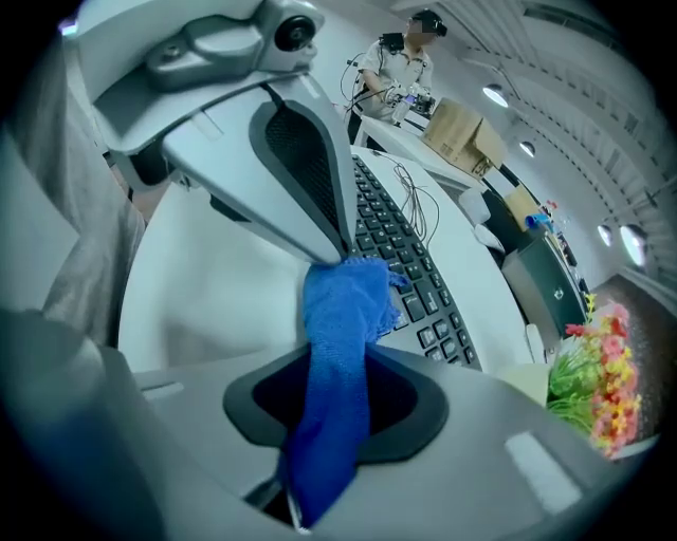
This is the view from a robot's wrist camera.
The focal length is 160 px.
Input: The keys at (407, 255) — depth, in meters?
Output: 0.162 meters
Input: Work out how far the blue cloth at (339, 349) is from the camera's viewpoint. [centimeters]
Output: 8.3 centimeters
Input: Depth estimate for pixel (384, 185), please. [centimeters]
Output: 28.5 centimeters
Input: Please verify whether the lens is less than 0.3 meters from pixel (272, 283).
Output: yes
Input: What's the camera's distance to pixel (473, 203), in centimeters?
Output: 34.3 centimeters
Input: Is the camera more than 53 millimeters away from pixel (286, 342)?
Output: yes
